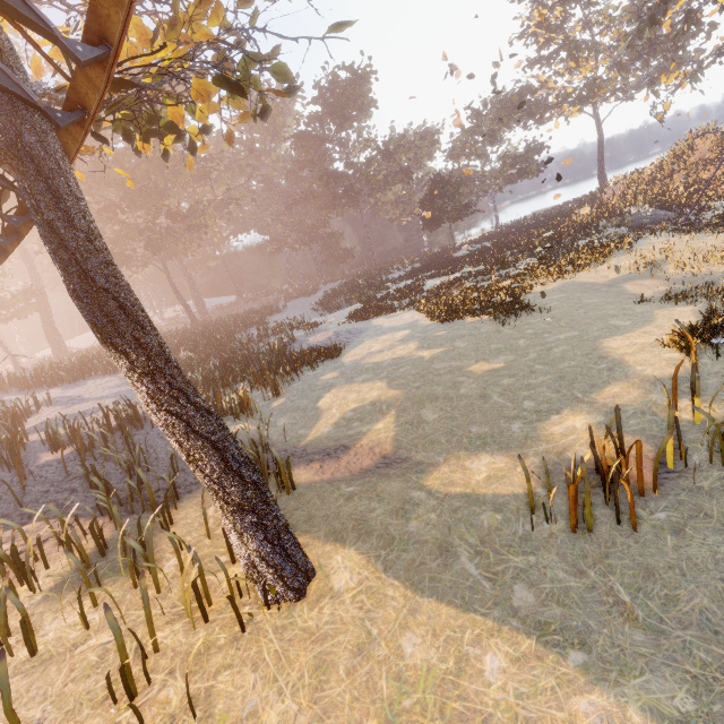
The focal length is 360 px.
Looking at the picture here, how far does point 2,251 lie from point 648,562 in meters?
11.4

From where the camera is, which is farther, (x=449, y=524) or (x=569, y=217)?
(x=569, y=217)

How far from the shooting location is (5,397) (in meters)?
21.0

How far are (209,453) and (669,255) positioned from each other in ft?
65.0

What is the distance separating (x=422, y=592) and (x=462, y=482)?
7.97 ft

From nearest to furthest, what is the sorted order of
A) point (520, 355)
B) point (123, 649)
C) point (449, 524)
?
point (123, 649)
point (449, 524)
point (520, 355)

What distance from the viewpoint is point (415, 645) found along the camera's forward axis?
13.7ft

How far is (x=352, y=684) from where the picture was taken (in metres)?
3.88

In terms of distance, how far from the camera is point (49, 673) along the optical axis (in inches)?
176

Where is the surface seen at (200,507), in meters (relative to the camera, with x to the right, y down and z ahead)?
(-3.33, 3.00, 7.48)

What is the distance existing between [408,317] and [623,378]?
12.9 meters

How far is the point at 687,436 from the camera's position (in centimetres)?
626

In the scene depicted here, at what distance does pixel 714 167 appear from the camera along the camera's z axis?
32.2 meters

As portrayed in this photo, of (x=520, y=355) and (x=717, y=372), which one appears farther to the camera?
(x=520, y=355)

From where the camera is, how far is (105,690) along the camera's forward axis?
4.19m

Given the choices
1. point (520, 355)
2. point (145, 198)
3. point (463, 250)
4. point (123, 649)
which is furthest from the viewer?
point (463, 250)

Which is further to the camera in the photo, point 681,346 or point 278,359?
point 278,359

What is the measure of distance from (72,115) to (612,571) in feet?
26.5

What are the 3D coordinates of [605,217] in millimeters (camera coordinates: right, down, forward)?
(20656, -12221, 30672)

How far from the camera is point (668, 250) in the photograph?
16.9 m

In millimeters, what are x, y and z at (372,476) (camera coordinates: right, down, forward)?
(227, 2427, 7652)

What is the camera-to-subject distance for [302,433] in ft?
34.6

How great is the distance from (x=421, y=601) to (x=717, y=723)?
2.78 metres
